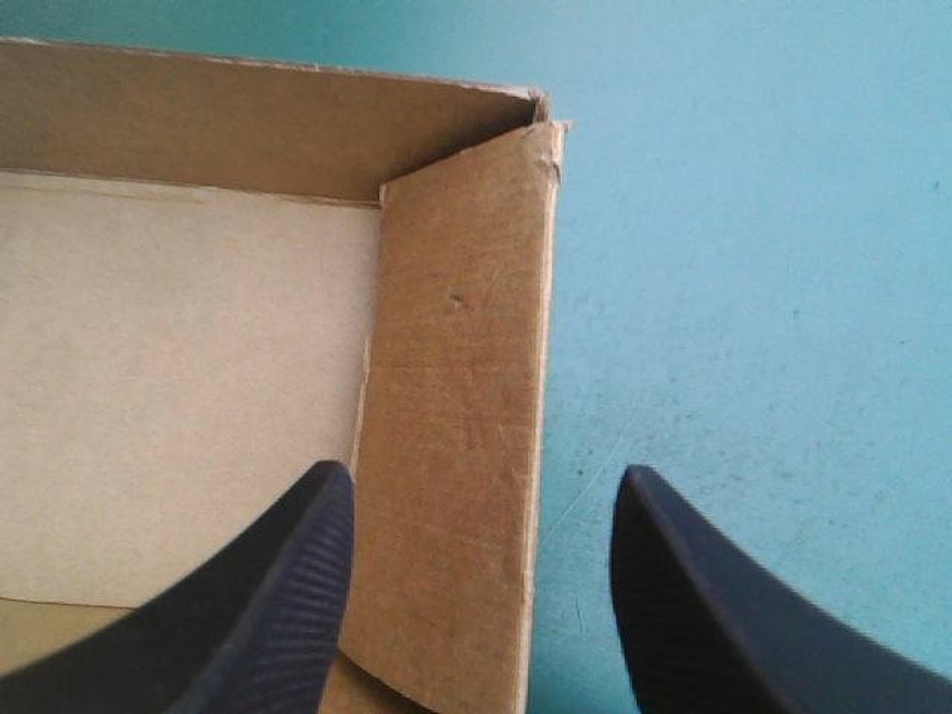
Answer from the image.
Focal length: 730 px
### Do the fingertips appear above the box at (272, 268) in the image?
no

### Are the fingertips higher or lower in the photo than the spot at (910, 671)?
higher

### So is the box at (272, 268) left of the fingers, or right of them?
left

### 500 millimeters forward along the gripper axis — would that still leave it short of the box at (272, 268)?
no

